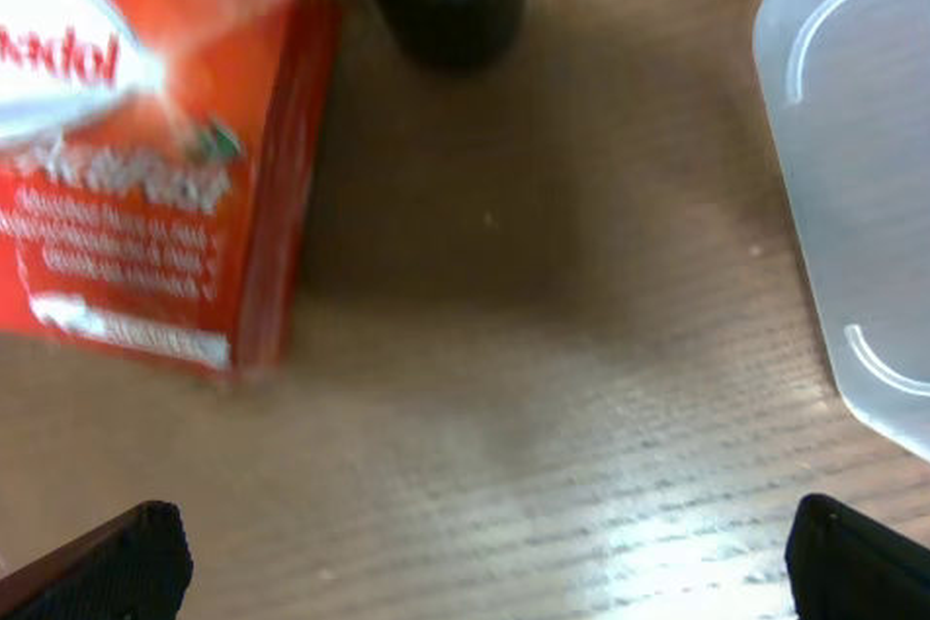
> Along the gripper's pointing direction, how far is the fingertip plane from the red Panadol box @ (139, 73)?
59 millimeters
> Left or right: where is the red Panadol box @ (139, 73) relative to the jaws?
left
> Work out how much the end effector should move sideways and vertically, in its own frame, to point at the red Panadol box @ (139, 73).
64 millimeters to the left and 59 millimeters up
